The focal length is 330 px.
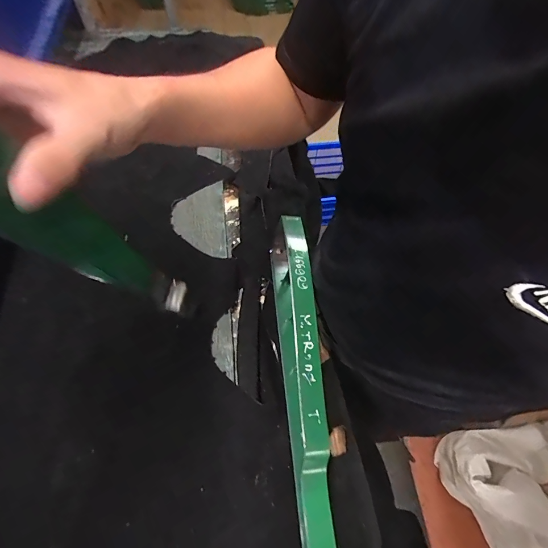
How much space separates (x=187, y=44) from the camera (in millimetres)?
793

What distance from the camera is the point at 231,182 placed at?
2.112 ft

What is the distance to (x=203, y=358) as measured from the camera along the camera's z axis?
1.572 feet

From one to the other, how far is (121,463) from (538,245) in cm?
45.3

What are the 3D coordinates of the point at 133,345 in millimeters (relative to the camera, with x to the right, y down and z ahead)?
(-203, 104, 472)

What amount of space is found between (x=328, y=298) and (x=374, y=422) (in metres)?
0.257

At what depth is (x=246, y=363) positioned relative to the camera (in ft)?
1.557

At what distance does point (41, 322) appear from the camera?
1.536ft

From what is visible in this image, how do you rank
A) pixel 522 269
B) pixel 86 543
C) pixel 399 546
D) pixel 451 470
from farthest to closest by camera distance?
pixel 451 470 → pixel 399 546 → pixel 86 543 → pixel 522 269

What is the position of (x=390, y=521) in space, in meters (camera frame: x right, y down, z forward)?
(0.162, 0.344, 0.453)

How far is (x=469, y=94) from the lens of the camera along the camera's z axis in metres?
0.168

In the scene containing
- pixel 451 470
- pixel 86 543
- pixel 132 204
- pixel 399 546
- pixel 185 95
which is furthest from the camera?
pixel 451 470

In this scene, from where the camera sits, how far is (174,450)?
0.398 meters

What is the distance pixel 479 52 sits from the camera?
0.533ft

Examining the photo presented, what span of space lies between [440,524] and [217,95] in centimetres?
149.6

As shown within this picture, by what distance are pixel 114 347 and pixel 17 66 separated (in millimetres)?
365

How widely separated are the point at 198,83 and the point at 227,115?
3.9cm

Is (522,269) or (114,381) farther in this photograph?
(114,381)

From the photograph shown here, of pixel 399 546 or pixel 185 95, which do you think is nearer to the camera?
pixel 185 95

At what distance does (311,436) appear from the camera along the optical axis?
0.382 metres

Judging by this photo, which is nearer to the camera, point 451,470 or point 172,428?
point 172,428

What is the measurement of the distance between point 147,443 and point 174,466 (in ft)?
0.156

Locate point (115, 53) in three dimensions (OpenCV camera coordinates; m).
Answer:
(-0.391, -0.543, 0.805)
